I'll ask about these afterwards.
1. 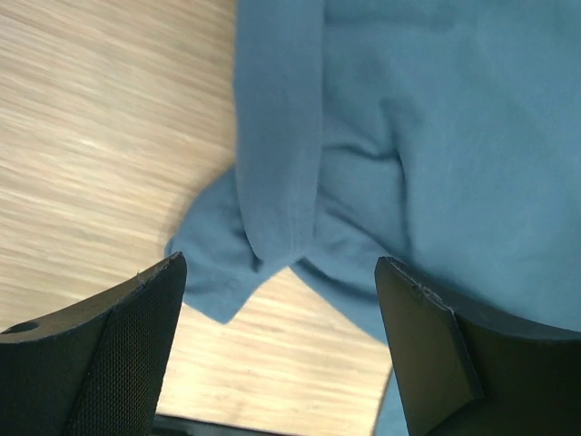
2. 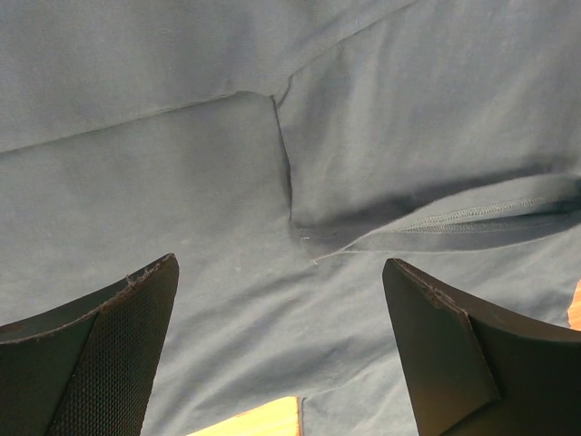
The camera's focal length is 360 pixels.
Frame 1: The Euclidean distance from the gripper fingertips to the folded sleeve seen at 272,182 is 10 centimetres.
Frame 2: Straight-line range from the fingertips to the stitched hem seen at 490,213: 17 centimetres.
